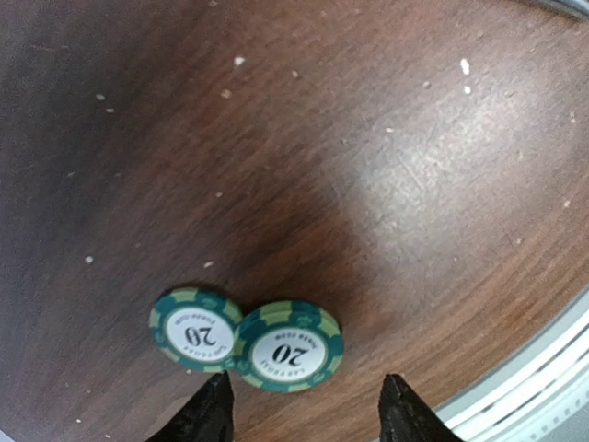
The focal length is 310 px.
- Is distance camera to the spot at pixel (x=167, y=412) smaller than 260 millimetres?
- yes
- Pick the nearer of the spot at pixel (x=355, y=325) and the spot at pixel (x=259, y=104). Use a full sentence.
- The nearer to the camera, of the spot at pixel (x=355, y=325) and the spot at pixel (x=259, y=104), is the spot at pixel (x=259, y=104).
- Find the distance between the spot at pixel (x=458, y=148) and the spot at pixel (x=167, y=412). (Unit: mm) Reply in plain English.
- Straight-line distance, the spot at pixel (x=458, y=148) to the spot at pixel (x=167, y=412): 173 millimetres.
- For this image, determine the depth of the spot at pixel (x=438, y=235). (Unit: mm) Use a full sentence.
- The spot at pixel (x=438, y=235) lies at roughly 95 millimetres from the camera.
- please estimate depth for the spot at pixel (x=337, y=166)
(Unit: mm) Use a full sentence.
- From the viewpoint of this photo, the spot at pixel (x=337, y=166) is 86 millimetres away.
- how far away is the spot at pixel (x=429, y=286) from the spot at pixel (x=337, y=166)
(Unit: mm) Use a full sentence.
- A straight line from the spot at pixel (x=337, y=166) to the spot at pixel (x=429, y=286) would be 54 millimetres long.
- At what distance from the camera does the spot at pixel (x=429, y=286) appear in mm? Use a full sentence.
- The range from the camera to the spot at pixel (x=429, y=286) is 103 millimetres.
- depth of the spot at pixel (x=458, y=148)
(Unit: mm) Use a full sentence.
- The spot at pixel (x=458, y=148) appears at a camera distance of 84 millimetres.
